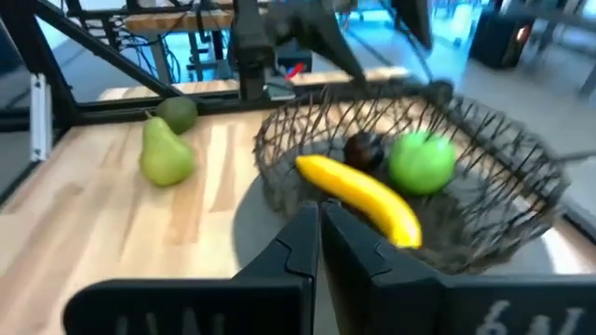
the green pear at <166, 159> width estimate (cm) = 8
the banana at <336, 178> width (cm) = 4
the green apple at <423, 158> span across (cm) = 8
physical length of the banana at <336, 178> (cm) = 17
depth reading for the green apple at <423, 158> (cm) = 37
